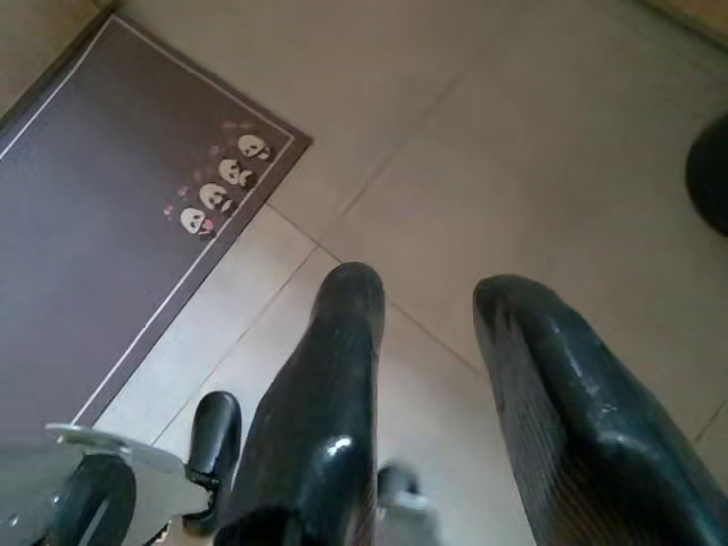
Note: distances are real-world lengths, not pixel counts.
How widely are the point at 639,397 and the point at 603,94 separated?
3.122 feet

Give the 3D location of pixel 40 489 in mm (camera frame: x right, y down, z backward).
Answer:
(-194, 133, -276)

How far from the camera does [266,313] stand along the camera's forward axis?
684 millimetres

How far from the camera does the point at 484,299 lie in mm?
94

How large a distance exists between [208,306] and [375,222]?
0.923 ft

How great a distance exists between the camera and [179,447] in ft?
2.157

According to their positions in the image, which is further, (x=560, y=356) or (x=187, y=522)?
(x=187, y=522)

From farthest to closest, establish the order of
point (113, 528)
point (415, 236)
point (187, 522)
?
1. point (415, 236)
2. point (187, 522)
3. point (113, 528)

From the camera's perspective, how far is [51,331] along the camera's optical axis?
0.696m

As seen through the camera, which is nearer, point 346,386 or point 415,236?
point 346,386

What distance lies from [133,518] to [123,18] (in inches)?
31.99

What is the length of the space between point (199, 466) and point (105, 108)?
0.593 metres

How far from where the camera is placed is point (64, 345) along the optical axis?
0.692 metres

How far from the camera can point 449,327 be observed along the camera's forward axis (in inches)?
26.37

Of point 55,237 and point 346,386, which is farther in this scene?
point 55,237

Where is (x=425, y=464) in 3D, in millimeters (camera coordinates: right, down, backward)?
(85, 271, -632)

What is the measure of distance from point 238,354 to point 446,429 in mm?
317

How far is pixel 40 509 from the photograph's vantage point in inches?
10.65

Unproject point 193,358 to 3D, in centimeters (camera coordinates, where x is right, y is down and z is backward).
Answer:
(-25.0, 13.4, -67.6)

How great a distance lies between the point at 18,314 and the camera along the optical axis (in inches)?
27.69

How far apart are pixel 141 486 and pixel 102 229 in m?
0.485

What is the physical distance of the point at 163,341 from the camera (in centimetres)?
68.3

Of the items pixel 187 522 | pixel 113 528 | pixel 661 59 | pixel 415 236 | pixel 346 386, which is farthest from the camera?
pixel 661 59
